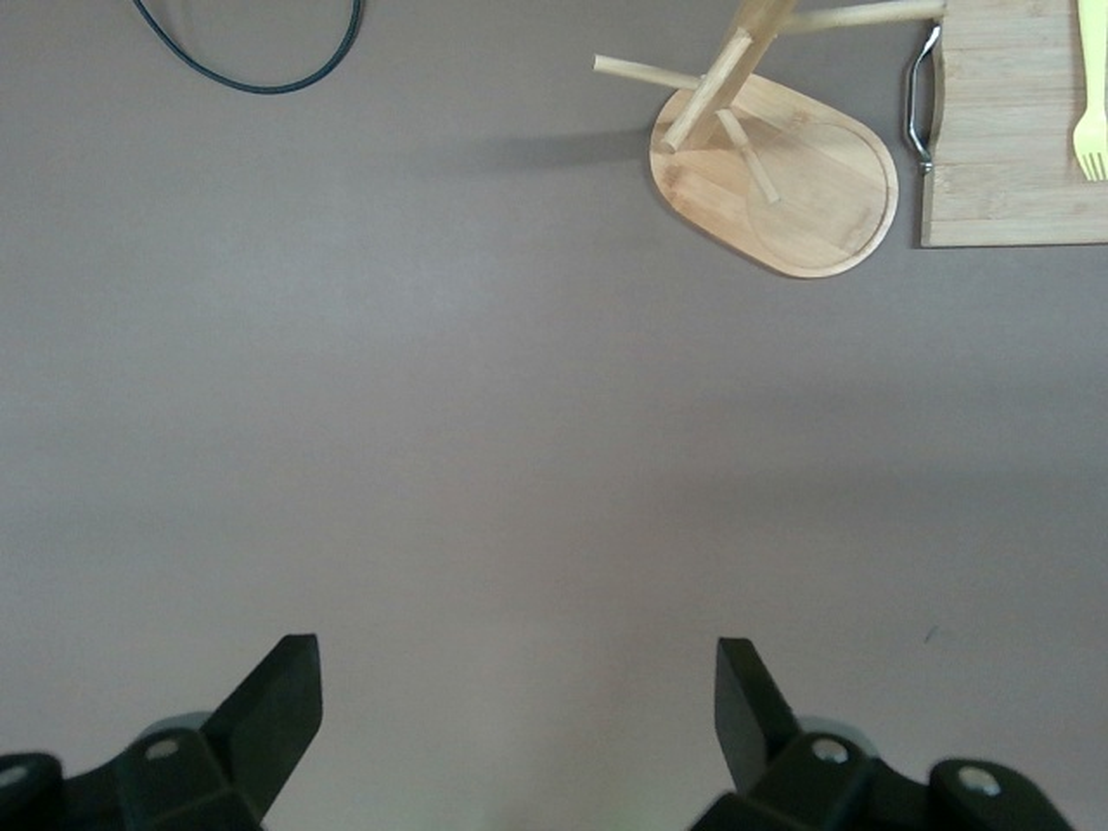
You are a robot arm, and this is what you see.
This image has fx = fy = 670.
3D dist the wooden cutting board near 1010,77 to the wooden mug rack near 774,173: 19.9 cm
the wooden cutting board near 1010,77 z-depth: 54.4 cm
